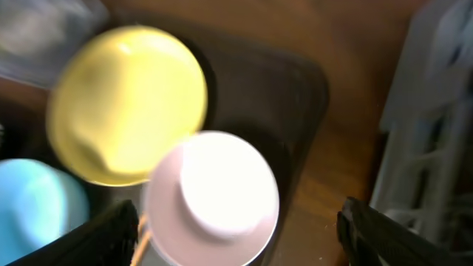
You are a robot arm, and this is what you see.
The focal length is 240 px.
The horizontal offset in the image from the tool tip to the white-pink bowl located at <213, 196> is 0.022 metres left.
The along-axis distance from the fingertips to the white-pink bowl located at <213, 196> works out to 0.130 metres.
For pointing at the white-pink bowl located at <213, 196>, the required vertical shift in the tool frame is down.
